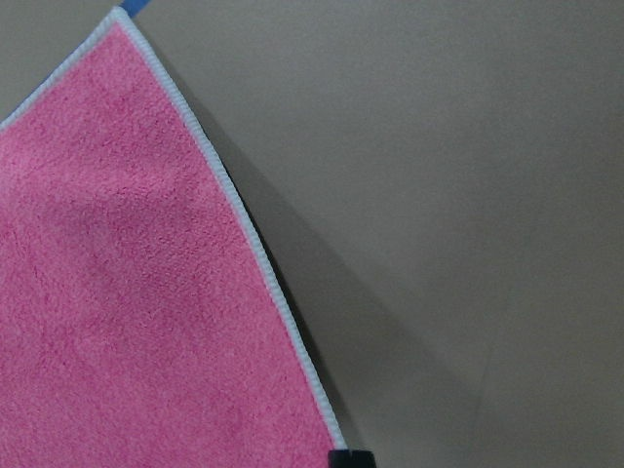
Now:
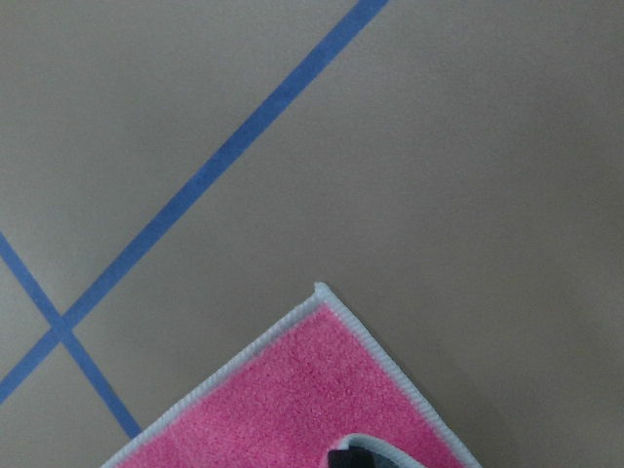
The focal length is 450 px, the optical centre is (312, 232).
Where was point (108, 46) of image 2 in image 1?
out of view
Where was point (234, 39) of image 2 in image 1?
out of view
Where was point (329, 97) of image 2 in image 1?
out of view
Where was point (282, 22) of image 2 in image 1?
out of view
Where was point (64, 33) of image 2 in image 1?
out of view
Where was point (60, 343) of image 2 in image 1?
out of view
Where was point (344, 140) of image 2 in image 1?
out of view
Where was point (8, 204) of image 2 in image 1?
out of view
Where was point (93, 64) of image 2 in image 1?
out of view
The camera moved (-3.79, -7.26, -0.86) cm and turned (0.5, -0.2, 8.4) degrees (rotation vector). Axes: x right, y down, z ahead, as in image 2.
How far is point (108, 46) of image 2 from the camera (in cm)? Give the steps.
In image 1: out of view, so can't triangulate
Estimated depth ≈ 23.8 cm
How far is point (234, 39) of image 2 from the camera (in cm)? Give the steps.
In image 1: out of view, so can't triangulate
Estimated depth ≈ 21.8 cm
